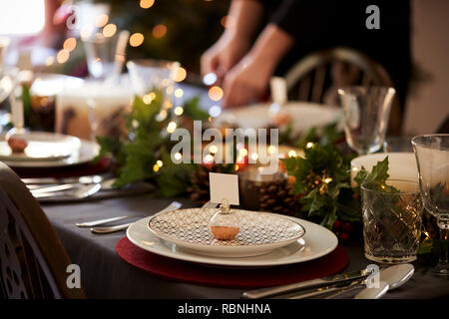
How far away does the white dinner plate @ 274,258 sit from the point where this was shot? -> Estimated at 1.304 m.
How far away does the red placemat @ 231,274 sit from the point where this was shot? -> Estimated at 1.285 m.
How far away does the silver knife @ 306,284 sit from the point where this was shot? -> Estimated at 1.233 m.
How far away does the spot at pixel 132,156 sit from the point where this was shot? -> Estimated at 1.735 m.
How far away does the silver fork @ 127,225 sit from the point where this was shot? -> Estimated at 1.462 m.
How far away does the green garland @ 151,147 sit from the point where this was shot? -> Estimated at 1.751 m.
